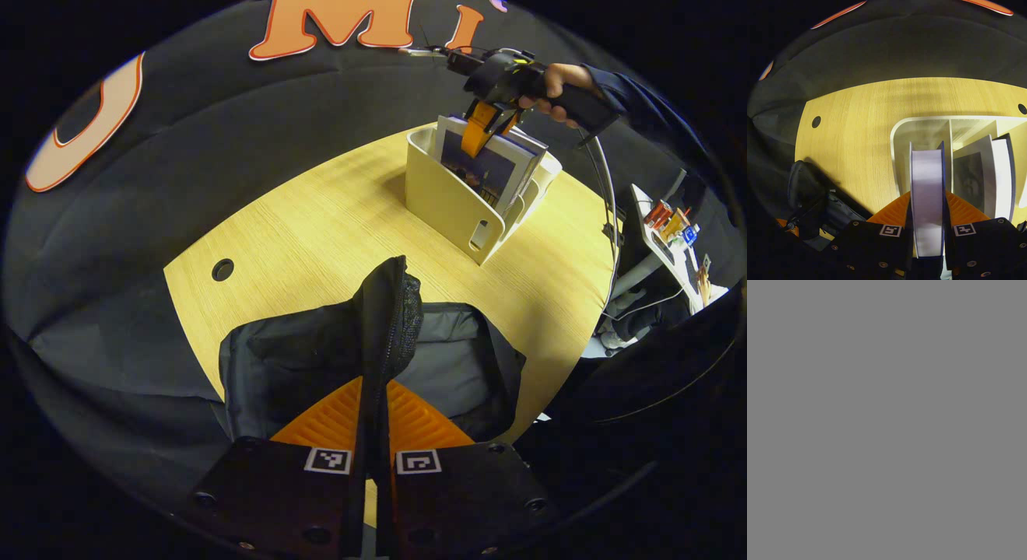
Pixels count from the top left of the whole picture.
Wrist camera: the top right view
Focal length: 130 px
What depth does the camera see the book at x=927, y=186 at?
0.116 meters.
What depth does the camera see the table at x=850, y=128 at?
0.420 meters.
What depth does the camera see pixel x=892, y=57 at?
0.274 meters.
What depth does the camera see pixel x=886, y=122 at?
0.386 meters.
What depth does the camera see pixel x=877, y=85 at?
0.434 meters.
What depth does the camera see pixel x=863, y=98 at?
0.437 meters.
